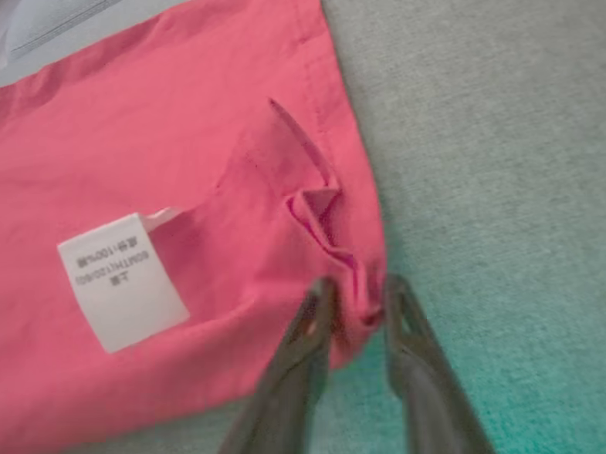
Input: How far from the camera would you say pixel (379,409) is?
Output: Roughly 10.9 cm.
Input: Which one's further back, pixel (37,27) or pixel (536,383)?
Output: Pixel (37,27).
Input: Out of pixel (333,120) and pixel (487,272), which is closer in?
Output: Pixel (487,272).
